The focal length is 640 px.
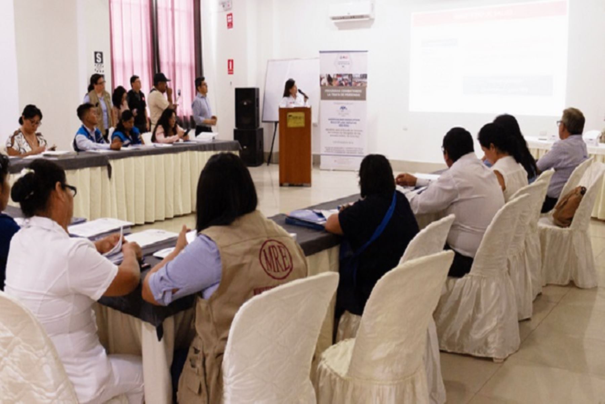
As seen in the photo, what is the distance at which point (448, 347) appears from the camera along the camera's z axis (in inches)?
136

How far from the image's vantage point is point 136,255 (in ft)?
7.39

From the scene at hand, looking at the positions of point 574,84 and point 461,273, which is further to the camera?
point 574,84

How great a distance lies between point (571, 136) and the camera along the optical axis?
5133mm

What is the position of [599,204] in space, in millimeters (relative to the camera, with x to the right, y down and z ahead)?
(3122, 21, 6715)

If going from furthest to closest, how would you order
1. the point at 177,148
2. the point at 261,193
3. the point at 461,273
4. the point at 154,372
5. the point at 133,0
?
the point at 133,0
the point at 261,193
the point at 177,148
the point at 461,273
the point at 154,372

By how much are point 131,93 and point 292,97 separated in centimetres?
237

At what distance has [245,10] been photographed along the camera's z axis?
11.2m

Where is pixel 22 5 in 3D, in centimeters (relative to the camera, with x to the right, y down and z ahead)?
(-347, -243, 791)

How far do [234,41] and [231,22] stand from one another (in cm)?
33

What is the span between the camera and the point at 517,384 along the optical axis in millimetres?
3074

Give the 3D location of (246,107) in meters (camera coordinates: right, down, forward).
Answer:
(-0.97, -1.65, 11.11)

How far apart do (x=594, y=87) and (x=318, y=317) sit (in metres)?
8.16

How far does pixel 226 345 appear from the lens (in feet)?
5.85

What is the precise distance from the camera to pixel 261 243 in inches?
76.5

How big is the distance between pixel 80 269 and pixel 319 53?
9.47 meters

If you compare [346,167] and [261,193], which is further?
[346,167]

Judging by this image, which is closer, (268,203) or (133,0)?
(268,203)

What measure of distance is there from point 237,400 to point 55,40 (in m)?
7.80

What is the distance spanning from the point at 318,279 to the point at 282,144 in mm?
7077

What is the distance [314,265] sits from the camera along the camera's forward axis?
109 inches

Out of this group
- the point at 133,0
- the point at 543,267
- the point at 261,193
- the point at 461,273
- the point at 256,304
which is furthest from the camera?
the point at 133,0

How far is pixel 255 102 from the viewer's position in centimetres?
1107
